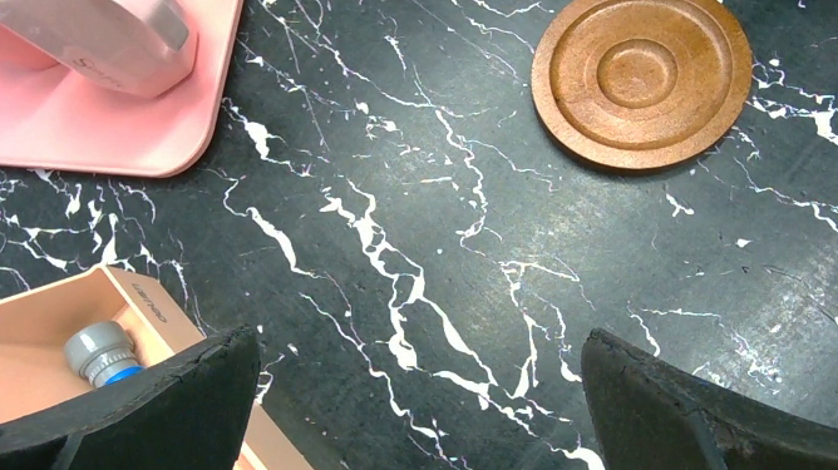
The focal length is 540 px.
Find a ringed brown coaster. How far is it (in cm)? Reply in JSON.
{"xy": [641, 64], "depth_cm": 28.5}
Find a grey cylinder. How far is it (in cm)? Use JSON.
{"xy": [98, 350], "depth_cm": 29.6}
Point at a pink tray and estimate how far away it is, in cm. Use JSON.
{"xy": [24, 118], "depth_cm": 37.6}
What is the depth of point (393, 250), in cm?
30.2
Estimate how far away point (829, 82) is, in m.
0.269
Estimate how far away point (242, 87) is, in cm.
34.4
